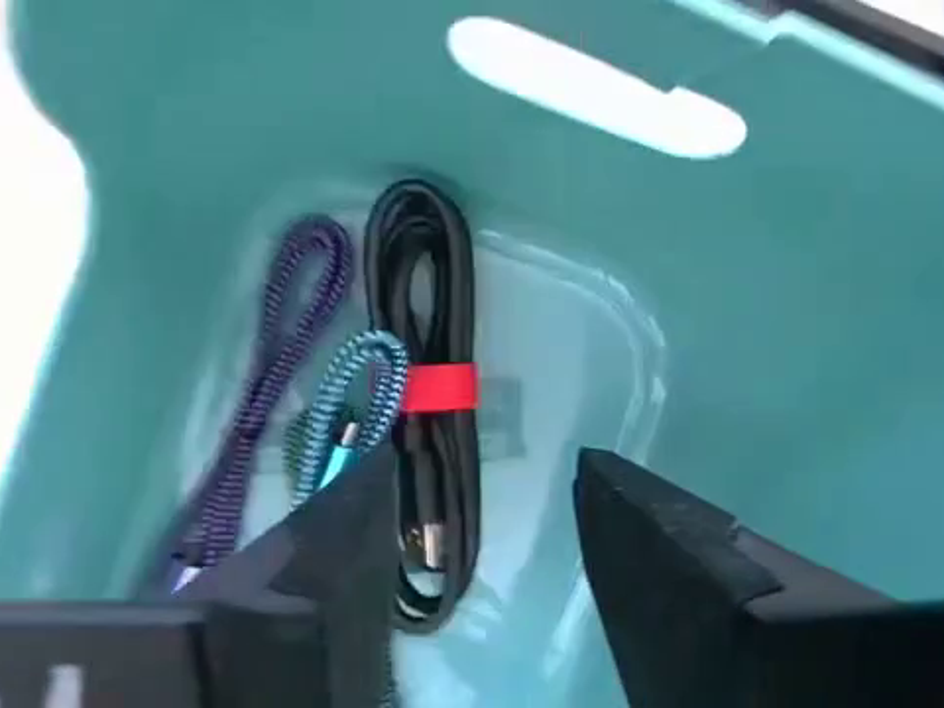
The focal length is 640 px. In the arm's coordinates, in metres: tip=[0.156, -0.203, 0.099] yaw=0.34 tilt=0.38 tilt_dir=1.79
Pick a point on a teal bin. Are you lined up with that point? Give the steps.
Teal bin: pixel (728, 351)
Spot straight below the gripper: (454, 422)
Error right in the picture ≈ 0.084 m
Error up in the picture ≈ 0.022 m
Picture right, in the arm's axes = (cos(yaw), sin(yaw)) = (cos(0.34), sin(0.34)) = (0.943, 0.333)
Picture up, in the arm's axes = (-sin(yaw), cos(yaw)) = (-0.333, 0.943)
Move = error right × picture right + error up × picture up = 0.084 × (0.943, 0.333) + 0.022 × (-0.333, 0.943) = (0.072, 0.049) m
Target = tip + move = (0.156, -0.203) + (0.072, 0.049) = (0.228, -0.154) m
Length of the move = √(0.072² + 0.049²) = 0.087 m
Lined up (within 0.02 m)? 0.087 ≥ 0.02, so no
